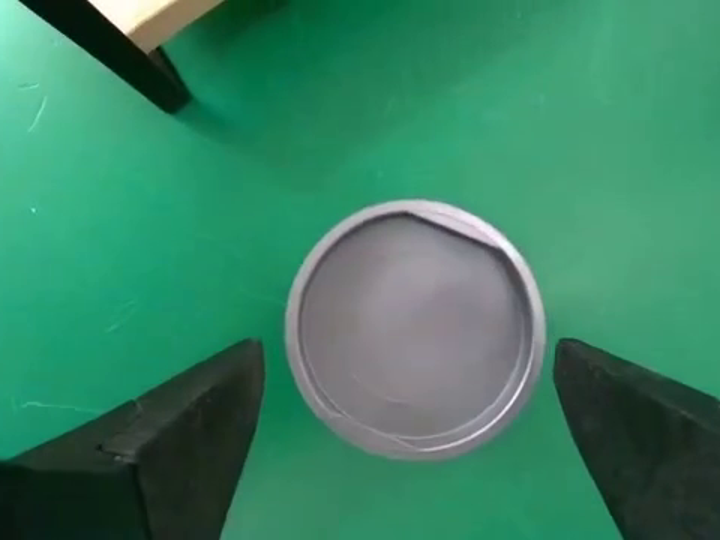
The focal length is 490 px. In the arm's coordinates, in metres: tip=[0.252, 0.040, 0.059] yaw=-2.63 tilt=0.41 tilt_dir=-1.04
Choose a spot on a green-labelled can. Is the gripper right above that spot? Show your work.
Green-labelled can: pixel (417, 326)
Where the gripper would land: (408, 353)
Error right in the image ≈ 0.003 m
Error up in the image ≈ 0.007 m
Image right, in the arm's axes = (cos(yaw), sin(yaw)) = (cos(-2.63), sin(-2.63)) = (-0.872, -0.490)
Image up, in the arm's axes = (-sin(yaw), cos(yaw)) = (0.490, -0.872)
Move = error right × image right + error up × image up = 0.003 × (-0.872, -0.490) + 0.007 × (0.490, -0.872) = (0.001, -0.008) m
Target = tip + move = (0.252, 0.040) + (0.001, -0.008) = (0.253, 0.032) m
Distance to move = √(0.001² + (-0.008)²) = 0.008 m
Lined up (within 0.02 m)? 0.008 < 0.02, so yes
